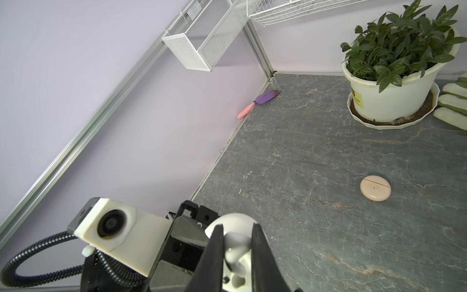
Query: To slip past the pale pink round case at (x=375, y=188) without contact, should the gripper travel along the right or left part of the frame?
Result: left
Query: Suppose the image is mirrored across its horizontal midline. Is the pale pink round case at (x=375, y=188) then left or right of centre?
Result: right
